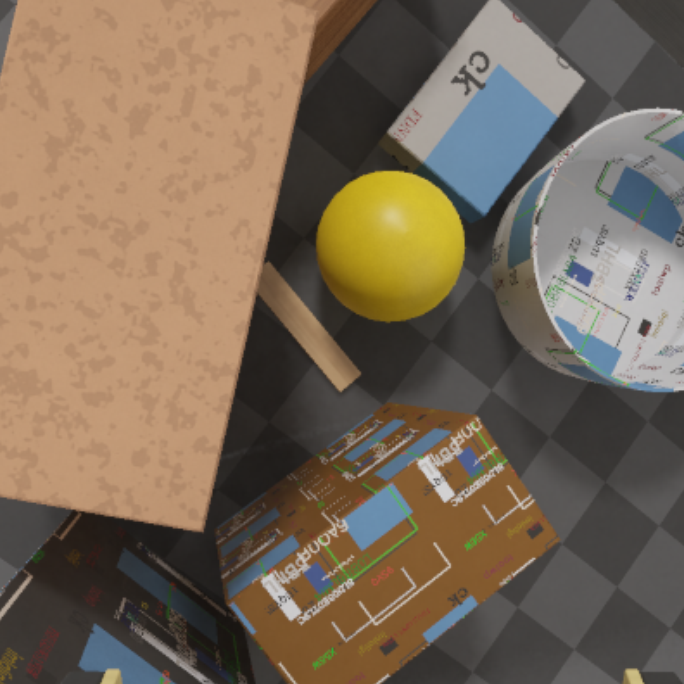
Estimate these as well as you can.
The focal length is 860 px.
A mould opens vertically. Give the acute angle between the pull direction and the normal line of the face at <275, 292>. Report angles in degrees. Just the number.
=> 1
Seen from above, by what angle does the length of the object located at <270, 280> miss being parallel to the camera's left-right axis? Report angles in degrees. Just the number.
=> 50
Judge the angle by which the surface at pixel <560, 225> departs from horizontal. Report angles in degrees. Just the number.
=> 0
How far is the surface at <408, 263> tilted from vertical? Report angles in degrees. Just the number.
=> 70
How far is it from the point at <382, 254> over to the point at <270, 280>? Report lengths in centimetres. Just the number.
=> 7
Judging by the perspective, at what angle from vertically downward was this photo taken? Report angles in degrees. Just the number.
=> 10
